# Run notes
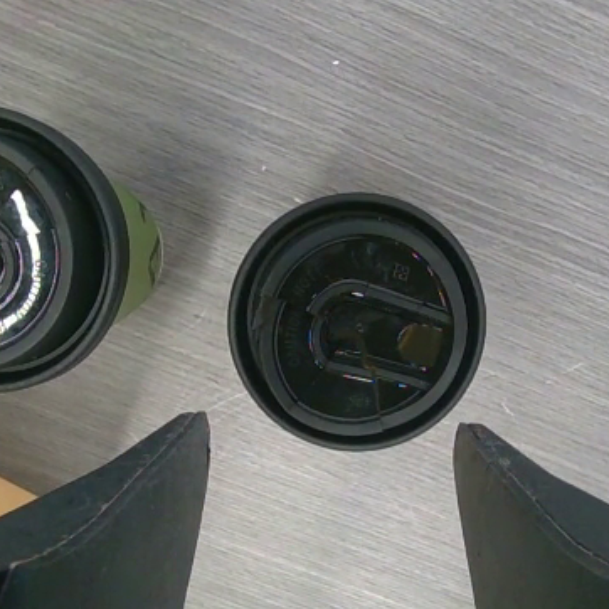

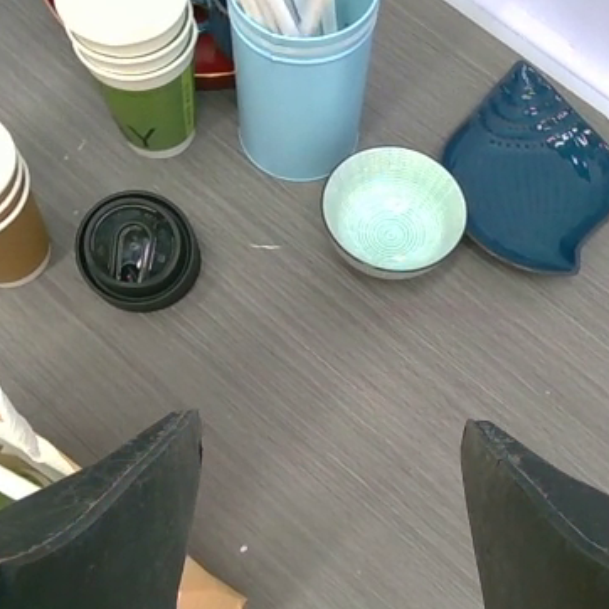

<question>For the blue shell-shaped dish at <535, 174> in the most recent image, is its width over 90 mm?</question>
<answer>yes</answer>
